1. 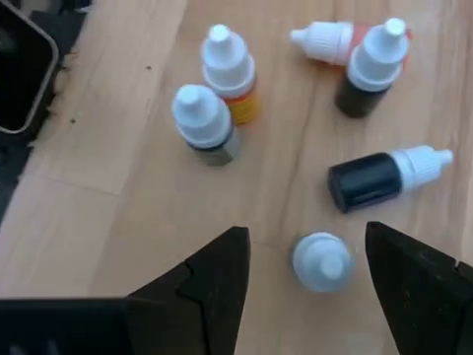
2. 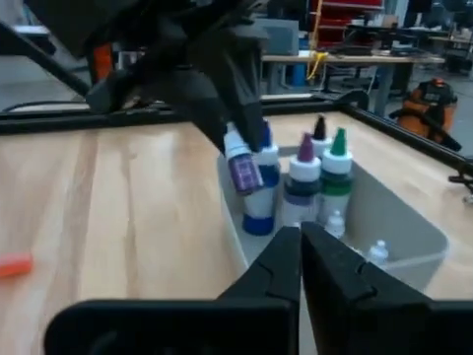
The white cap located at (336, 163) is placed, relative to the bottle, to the right in this shot.
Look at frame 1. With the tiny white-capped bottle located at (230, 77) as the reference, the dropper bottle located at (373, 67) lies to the right in the picture.
